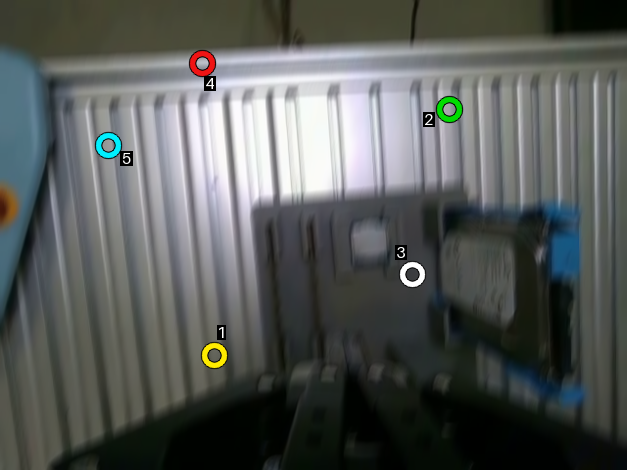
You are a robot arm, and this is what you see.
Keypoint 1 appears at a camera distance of 37.1 cm.
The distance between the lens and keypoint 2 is 36.7 cm.
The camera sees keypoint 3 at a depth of 36.8 cm.
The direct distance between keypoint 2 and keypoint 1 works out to 32.6 cm.
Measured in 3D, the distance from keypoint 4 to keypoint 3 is 27.1 cm.
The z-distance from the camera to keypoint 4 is 34.5 cm.
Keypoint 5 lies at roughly 34.8 cm from the camera.
